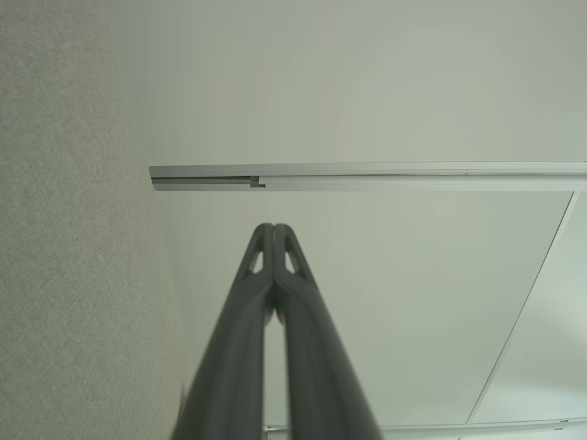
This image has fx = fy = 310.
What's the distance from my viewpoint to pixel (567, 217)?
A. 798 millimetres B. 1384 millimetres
A
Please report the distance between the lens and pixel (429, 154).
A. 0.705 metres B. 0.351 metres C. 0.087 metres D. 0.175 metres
A
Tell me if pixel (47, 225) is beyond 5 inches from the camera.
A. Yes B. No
A
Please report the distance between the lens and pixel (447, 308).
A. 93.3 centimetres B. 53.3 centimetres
A
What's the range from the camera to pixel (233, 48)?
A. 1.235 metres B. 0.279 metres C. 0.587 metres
C
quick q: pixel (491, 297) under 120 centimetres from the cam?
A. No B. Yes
B
